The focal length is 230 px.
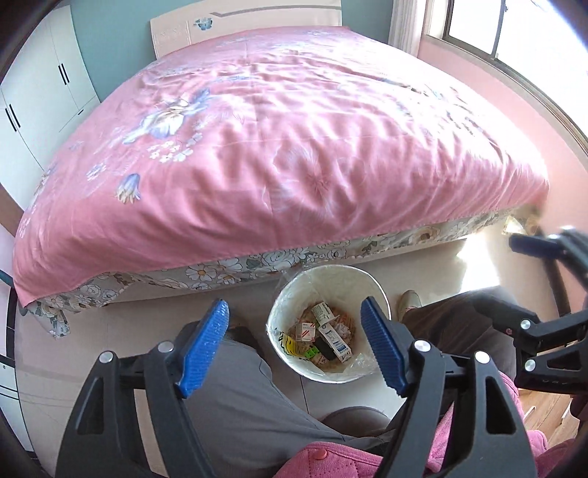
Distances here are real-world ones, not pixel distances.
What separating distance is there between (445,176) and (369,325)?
347 millimetres

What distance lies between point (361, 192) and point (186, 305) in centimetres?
72.2

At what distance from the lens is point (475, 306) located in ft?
0.906

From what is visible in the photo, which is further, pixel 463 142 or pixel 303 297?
pixel 303 297

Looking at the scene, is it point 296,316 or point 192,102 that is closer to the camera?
point 192,102

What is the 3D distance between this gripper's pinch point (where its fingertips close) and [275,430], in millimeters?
180

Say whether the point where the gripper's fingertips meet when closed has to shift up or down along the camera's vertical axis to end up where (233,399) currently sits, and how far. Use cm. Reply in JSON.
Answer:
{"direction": "down", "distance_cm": 14.1}

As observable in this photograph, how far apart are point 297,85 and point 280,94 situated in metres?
0.073

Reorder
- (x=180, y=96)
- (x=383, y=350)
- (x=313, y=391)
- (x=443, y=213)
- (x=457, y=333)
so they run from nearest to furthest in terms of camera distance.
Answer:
(x=383, y=350) → (x=457, y=333) → (x=443, y=213) → (x=180, y=96) → (x=313, y=391)

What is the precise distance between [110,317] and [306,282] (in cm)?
89.6

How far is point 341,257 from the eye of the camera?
0.505 m

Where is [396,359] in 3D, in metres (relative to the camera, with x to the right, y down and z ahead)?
(0.036, 0.042, 0.069)

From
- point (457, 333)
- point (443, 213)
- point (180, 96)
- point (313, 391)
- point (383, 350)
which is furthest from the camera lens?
point (313, 391)

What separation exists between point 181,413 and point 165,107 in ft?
2.044

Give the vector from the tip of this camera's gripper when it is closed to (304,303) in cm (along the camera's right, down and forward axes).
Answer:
(2.1, 12.3, 44.9)

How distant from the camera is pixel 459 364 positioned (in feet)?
0.213

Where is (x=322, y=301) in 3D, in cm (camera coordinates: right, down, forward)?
(7.5, 16.6, 63.7)

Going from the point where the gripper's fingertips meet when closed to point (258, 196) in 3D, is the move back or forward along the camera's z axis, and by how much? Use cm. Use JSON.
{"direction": "forward", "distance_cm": 16.9}

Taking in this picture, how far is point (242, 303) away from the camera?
73.7cm

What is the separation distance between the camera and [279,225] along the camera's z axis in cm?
33.1

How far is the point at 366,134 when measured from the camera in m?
0.314

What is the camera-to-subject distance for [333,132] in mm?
313

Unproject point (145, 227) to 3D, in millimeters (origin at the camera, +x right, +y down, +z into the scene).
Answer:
(-226, -26, 282)

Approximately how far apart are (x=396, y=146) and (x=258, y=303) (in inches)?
24.67

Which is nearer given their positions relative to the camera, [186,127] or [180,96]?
[186,127]

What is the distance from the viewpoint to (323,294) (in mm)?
596

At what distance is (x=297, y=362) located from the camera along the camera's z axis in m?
0.419
